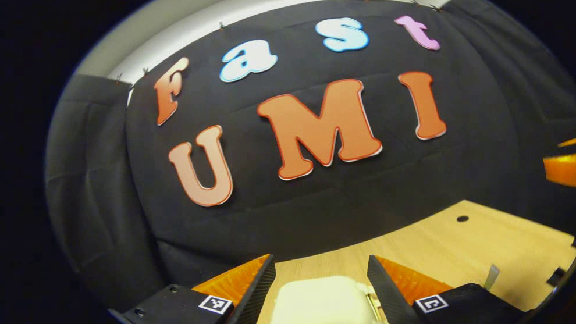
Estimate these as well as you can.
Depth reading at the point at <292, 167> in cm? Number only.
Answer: 68.1
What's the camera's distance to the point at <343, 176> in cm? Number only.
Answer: 65.9
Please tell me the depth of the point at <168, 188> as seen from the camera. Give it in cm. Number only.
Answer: 77.9
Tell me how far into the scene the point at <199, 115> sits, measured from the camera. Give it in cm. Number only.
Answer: 69.9
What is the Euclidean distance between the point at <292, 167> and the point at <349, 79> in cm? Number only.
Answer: 42.0
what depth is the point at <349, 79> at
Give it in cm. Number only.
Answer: 57.6
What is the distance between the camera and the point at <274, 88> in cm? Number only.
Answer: 63.4
